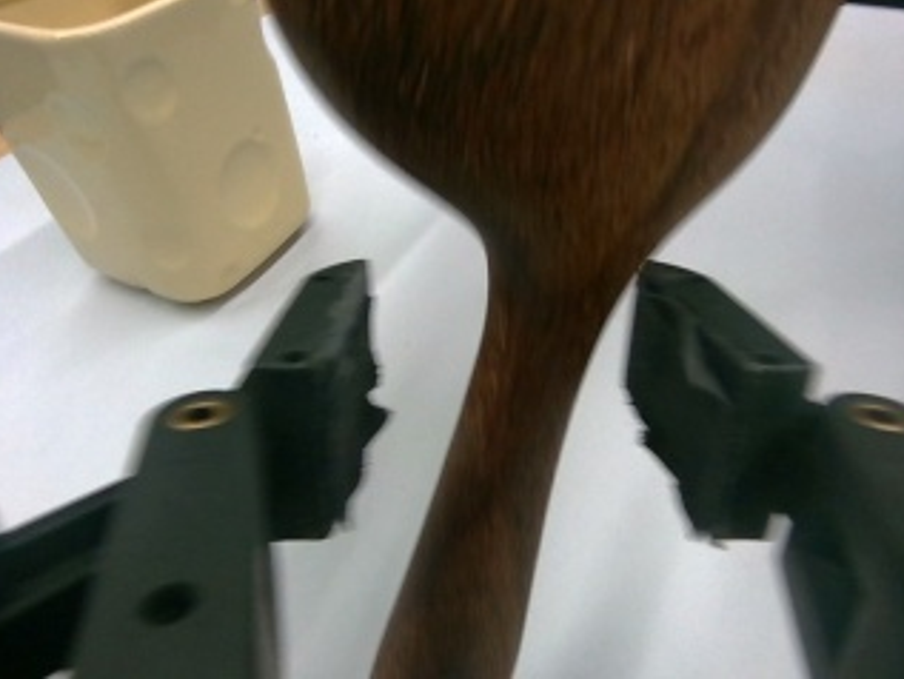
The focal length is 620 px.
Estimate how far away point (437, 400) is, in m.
0.210
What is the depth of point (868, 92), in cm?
33.9
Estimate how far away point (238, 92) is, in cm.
21.7
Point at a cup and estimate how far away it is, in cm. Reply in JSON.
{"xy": [124, 81], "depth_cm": 18.1}
